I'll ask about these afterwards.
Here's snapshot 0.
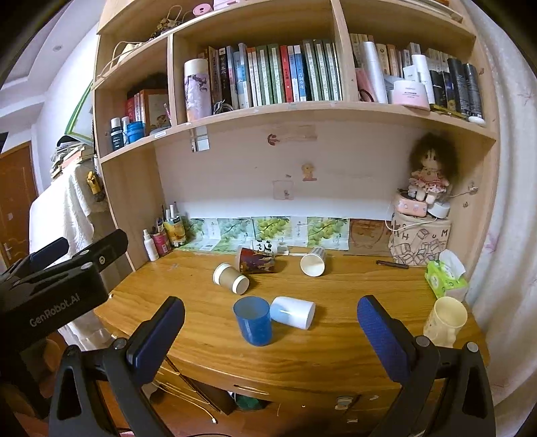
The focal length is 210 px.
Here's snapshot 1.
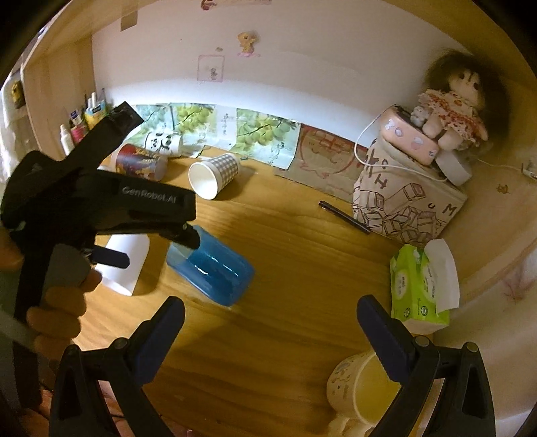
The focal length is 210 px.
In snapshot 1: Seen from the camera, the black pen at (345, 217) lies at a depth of 36.6 cm.
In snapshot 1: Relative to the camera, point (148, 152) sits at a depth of 33.3 cm.
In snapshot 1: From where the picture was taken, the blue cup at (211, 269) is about 22.5 cm away.
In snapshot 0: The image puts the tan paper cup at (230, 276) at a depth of 53.0 cm.
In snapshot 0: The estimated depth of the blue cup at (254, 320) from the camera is 34.4 cm.
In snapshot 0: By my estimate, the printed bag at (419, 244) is 51.5 cm from the camera.
